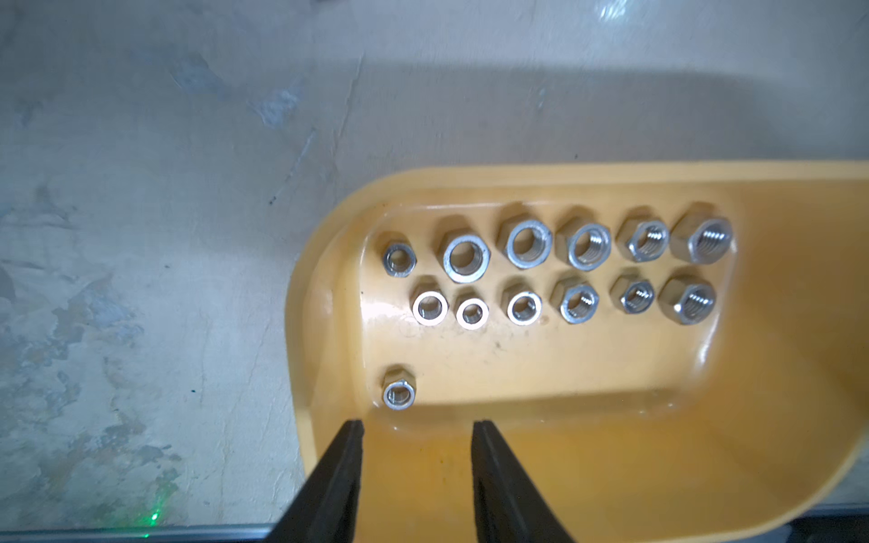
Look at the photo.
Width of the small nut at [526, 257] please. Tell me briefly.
It's about 2.8 centimeters across.
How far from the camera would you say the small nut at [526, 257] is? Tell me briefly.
The camera is 15.8 centimeters from the small nut at [526, 257].
